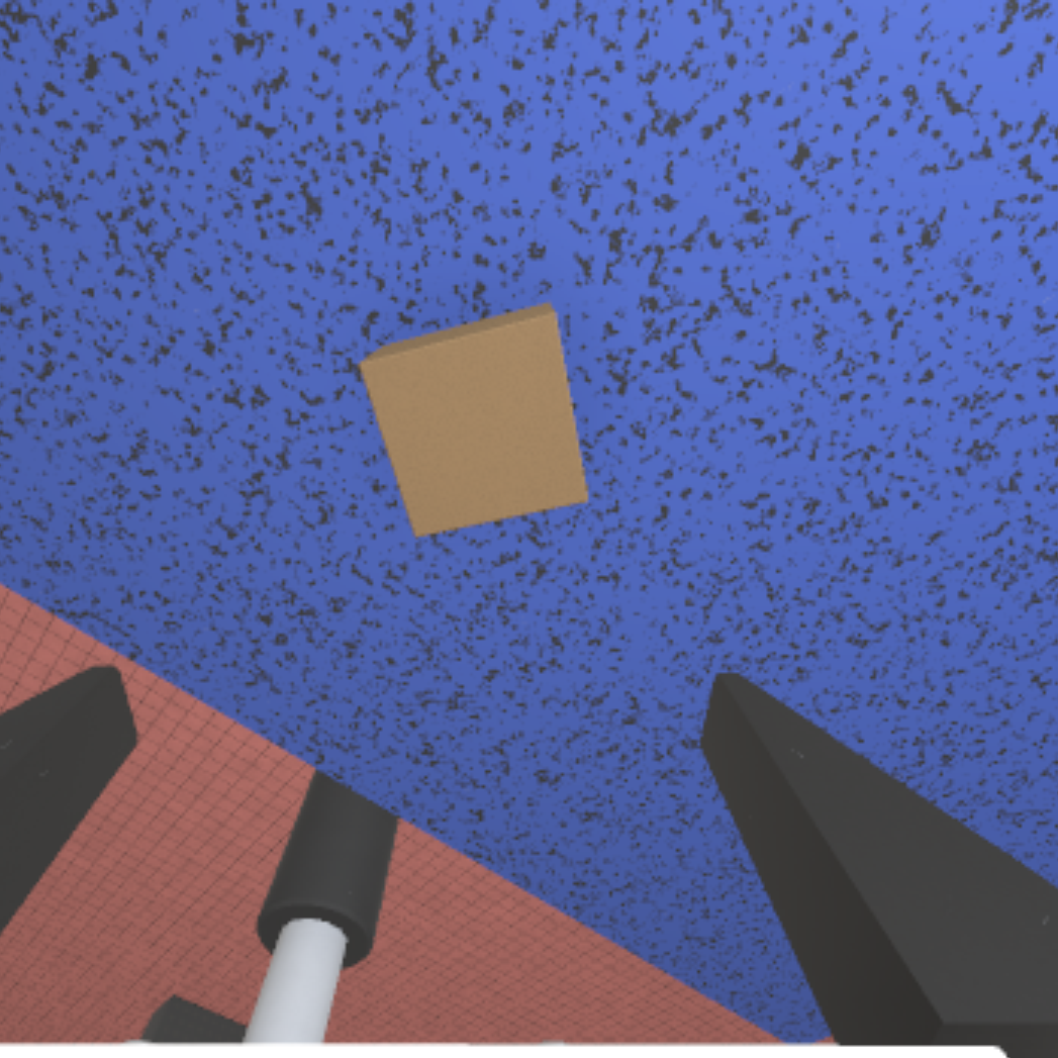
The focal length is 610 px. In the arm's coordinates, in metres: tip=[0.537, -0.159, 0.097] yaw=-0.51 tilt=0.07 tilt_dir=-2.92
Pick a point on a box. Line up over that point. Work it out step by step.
Box: pixel (477, 419)
Going straight down, the gripper lands at: (471, 460)
Gap right in the image ~ 0.002 m
Gap up in the image ~ 0.017 m
Image right, in the arm's axes = (cos(yaw), sin(yaw)) = (cos(-0.51), sin(-0.51)) = (0.873, -0.488)
Image up, in the arm's axes = (-sin(yaw), cos(yaw)) = (0.488, 0.873)
Move = gap right * image right + gap up * image up = 0.002 * (0.873, -0.488) + 0.017 * (0.488, 0.873) = (0.010, 0.014) m
New position = tip + move = (0.537, -0.159) + (0.010, 0.014) = (0.547, -0.145) m
Length of the move = sqrt(0.010**2 + 0.014**2) = 0.017 m
Lined up before the move (within 0.02 m)? 0.017 < 0.02, so yes
